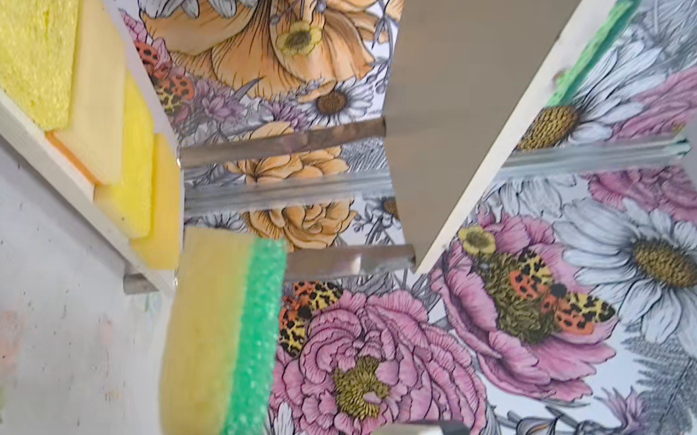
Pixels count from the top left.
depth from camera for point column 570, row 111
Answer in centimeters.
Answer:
92.8
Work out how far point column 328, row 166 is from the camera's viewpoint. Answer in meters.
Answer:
0.933
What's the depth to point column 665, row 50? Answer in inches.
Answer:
33.4
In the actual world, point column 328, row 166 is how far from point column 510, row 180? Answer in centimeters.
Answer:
35.6
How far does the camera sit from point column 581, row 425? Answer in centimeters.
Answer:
79.6
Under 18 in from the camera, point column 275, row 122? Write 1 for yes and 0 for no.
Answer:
0
